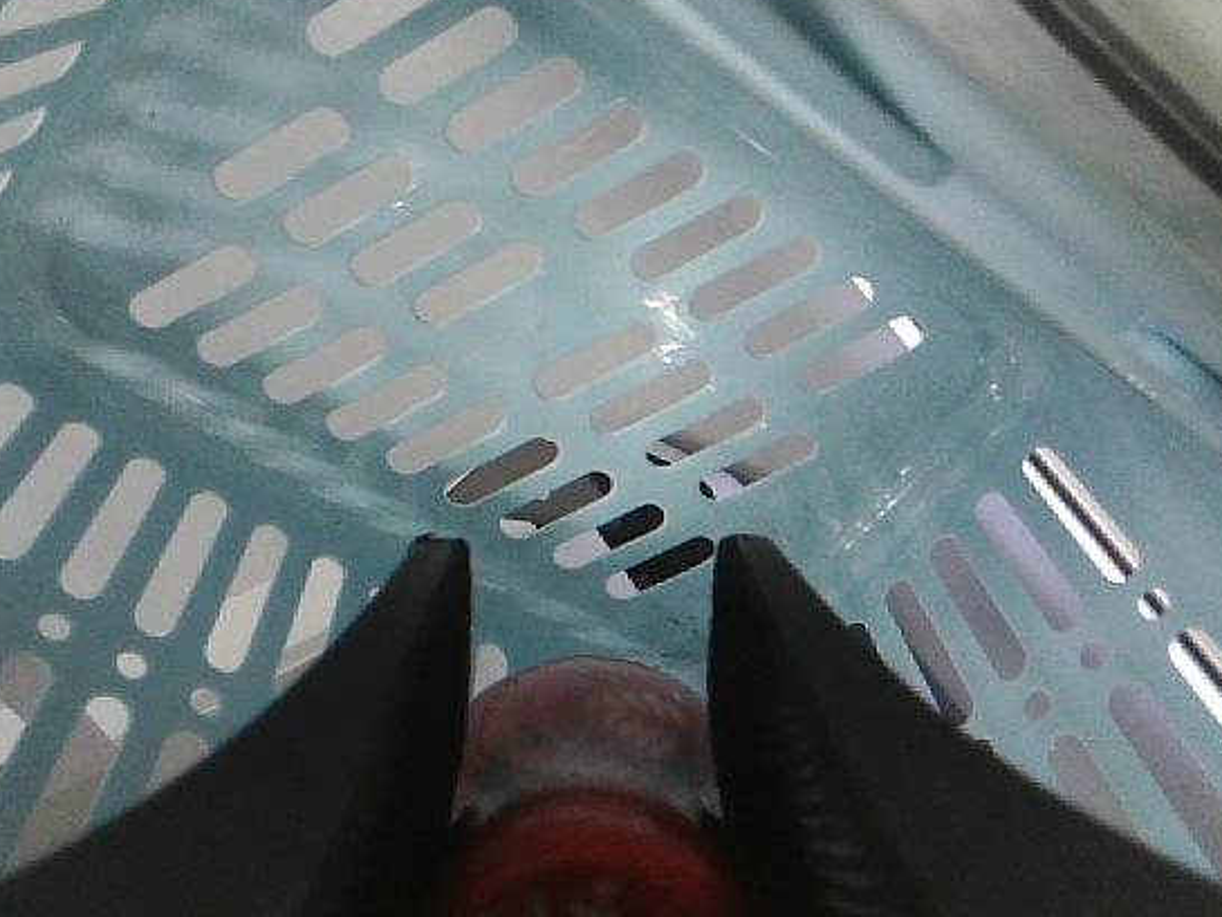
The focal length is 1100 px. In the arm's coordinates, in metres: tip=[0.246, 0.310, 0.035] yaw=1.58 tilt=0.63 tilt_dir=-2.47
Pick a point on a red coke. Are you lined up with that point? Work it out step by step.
Red coke: at (588, 846)
Going straight down, the gripper lands at: (598, 623)
Gap right in the picture ~ 0.012 m
Gap up in the picture ~ -0.012 m
Picture right, in the arm's axes = (cos(yaw), sin(yaw)) = (cos(1.58), sin(1.58)) = (-0.009, 1.000)
Picture up, in the arm's axes = (-sin(yaw), cos(yaw)) = (-1.000, -0.009)
Move = gap right * picture right + gap up * picture up = 0.012 * (-0.009, 1.000) + (-0.012) * (-1.000, -0.009) = (0.012, 0.012) m
New position = tip + move = (0.246, 0.310) + (0.012, 0.012) = (0.258, 0.322) m
Distance to move = sqrt(0.012**2 + 0.012**2) = 0.017 m
Lined up (within 0.02 m)? 0.017 < 0.02, so yes
